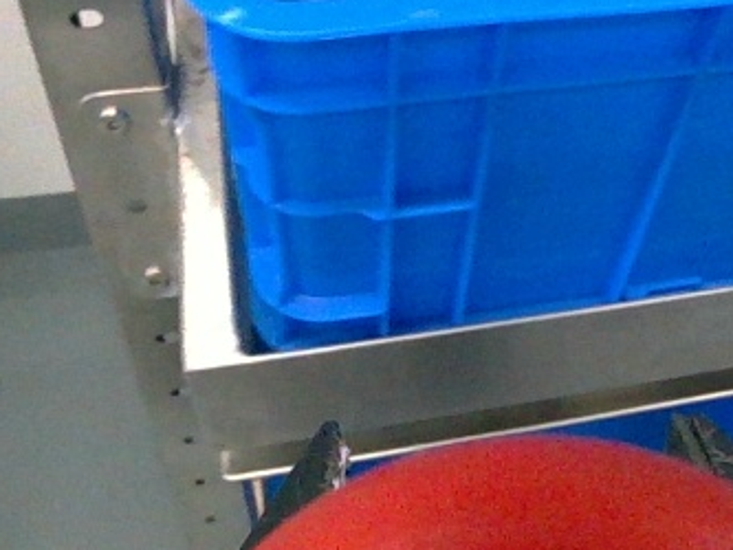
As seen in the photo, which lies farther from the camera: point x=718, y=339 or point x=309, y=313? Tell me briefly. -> As for point x=718, y=339 and point x=309, y=313, the farther away is point x=718, y=339.
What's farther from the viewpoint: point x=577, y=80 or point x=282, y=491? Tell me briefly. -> Measured from the camera, the farther of point x=577, y=80 and point x=282, y=491 is point x=577, y=80.
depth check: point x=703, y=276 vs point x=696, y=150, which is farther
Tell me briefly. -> Between point x=703, y=276 and point x=696, y=150, the object deeper in the scene is point x=703, y=276.
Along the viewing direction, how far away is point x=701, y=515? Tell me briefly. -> The distance between the lens and point x=701, y=515 is 8.1 cm.
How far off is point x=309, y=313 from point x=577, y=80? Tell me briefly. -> From point x=577, y=80 to point x=309, y=313 it is 12.9 cm.
